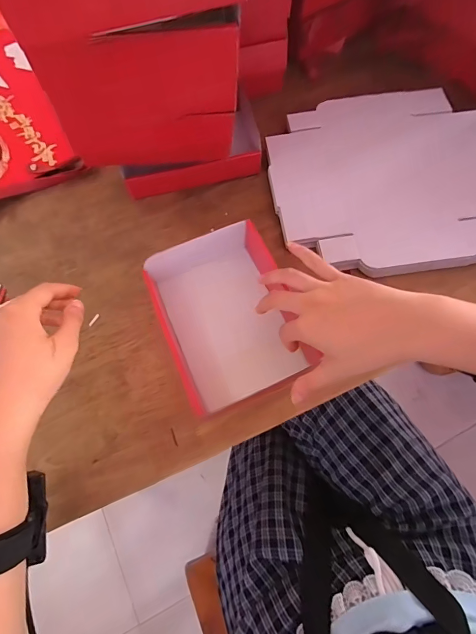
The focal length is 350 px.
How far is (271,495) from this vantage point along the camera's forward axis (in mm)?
452

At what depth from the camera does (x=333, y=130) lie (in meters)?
0.472

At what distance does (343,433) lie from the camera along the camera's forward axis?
0.453 m

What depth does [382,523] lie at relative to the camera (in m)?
0.418

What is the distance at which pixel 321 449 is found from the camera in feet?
1.535

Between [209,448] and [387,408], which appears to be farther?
[387,408]

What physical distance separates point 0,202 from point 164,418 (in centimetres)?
36.3

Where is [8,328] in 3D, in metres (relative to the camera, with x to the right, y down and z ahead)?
(-0.169, 0.008, 0.258)

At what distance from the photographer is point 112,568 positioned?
0.924 metres

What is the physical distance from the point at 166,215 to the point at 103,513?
90.1 cm

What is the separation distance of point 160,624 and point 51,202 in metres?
1.021

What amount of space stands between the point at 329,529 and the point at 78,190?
549mm

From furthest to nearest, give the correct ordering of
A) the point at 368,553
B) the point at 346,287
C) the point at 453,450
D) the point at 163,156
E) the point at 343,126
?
the point at 453,450 → the point at 343,126 → the point at 163,156 → the point at 368,553 → the point at 346,287

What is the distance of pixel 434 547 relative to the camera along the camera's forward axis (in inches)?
15.30

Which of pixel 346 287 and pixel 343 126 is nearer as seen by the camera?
pixel 346 287

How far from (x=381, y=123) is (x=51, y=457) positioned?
0.559 metres

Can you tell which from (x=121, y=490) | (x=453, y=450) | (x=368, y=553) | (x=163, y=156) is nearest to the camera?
(x=121, y=490)

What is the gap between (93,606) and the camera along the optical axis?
2.802ft

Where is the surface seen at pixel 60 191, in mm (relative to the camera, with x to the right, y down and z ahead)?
(-238, -168, 472)

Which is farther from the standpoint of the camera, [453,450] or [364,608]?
[453,450]

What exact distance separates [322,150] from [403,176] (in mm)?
110

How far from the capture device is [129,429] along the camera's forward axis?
0.358 metres

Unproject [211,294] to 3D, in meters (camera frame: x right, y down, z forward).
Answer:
(-0.029, -0.025, 0.385)
